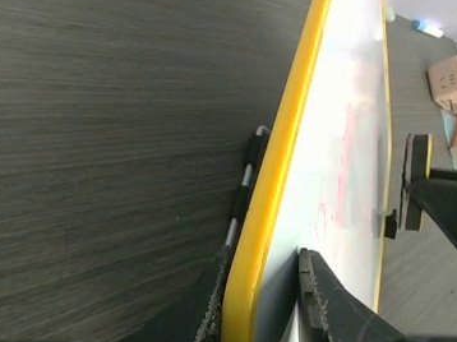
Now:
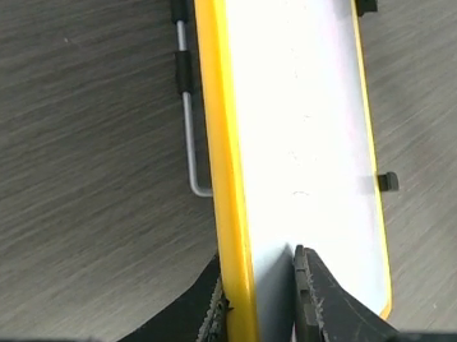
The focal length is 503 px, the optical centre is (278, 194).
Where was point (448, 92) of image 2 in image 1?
[425, 293]
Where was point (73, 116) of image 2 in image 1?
[176, 291]
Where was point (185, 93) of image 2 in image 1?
hidden
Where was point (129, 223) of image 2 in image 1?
out of view
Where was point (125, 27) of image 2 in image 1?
[220, 212]
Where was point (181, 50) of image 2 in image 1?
hidden
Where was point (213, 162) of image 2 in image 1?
moved
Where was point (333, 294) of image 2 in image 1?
on the gripper
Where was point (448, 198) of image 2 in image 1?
out of view
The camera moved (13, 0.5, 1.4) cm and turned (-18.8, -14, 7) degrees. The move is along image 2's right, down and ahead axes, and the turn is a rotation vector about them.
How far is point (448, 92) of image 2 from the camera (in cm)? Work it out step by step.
In image 1: (425, 293)
Lens distortion: small
Without the rotation = (425, 293) rotated by (18.8, 14, -7) degrees = (573, 99)
Disparity in x = 573 - 448 = 125 px
Pixels from centre = 573 - 278 = 295 px
Depth = (focal length × move right - pixels from centre × move ahead) / disparity = (503 × 13 - 295 × 1.4) / 125 = (6539 - 413) / 125 = 6126 / 125 = 49.0 cm
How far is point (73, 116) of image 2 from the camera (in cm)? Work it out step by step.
In image 1: (176, 291)
Lens distortion: small
Without the rotation = (176, 291) rotated by (18.8, 14, -7) degrees = (304, 128)
Disparity in x = 304 - 73 = 231 px
Pixels from centre = 304 - 278 = 26 px
Depth = (focal length × move right - pixels from centre × move ahead) / disparity = (503 × 13 - 26 × 1.4) / 231 = (6539 - 36.4) / 231 = 6502.6 / 231 = 28.1 cm
